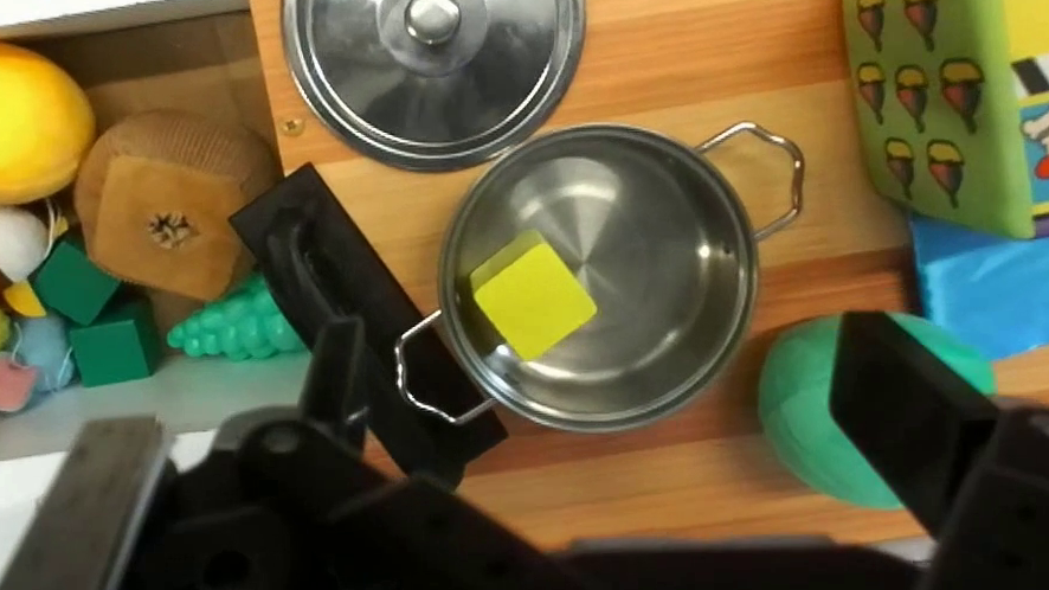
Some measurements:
[request] Toward the sink at pixel [49, 5]: must the yellow cube at pixel [534, 296] shift left or right in the frame?
[reply] Left.
[request] if the fingers only open to 1.9 centimetres, is the yellow cube at pixel [534, 296] too wide for them? (yes/no)
[reply] Yes.
[request] the spot where the steel pot at pixel [644, 279] is: what camera-relative move (left/right, up/down, forward/back) gets the lid at pixel [450, 51] there? [cm]
[reply] Right by 7.1 centimetres, down by 7.9 centimetres, forward by 1.8 centimetres.
